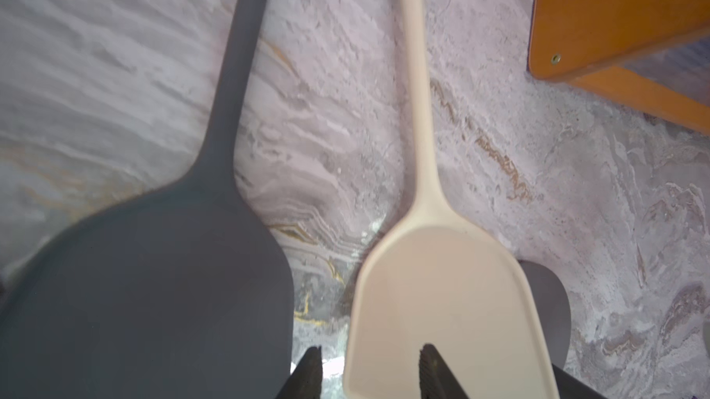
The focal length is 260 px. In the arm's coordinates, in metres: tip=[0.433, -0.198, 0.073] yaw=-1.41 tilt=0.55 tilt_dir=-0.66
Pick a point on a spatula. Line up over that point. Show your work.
Spatula: at (92, 377)
Where the gripper would land: (330, 294)
Gap right in the image ≈ -0.100 m
Gap up in the image ≈ -0.014 m
Image right, in the arm's axes = (cos(yaw), sin(yaw)) = (cos(-1.41), sin(-1.41)) = (0.160, -0.987)
Image up, in the arm's axes = (-sin(yaw), cos(yaw)) = (0.987, 0.160)
Move = gap right × image right + gap up × image up = -0.100 × (0.160, -0.987) + (-0.014) × (0.987, 0.160) = (-0.030, 0.096) m
Goal = tip + move = (0.433, -0.198) + (-0.030, 0.096) = (0.403, -0.102) m
Distance to move = √((-0.030)² + 0.096²) = 0.101 m
Lined up before the move (within 0.02 m)? 0.101 ≥ 0.02, so no
